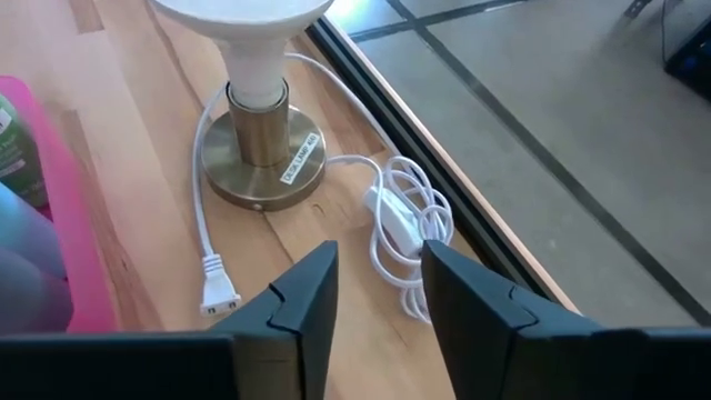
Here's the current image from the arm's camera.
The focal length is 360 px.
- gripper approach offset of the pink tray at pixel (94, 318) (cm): 5.6
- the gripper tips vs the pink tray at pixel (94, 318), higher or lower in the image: higher
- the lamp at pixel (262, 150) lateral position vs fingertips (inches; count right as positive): -3.0
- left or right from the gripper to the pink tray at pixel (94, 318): left
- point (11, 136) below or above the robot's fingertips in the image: above
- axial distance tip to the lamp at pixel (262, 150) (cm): 15.9
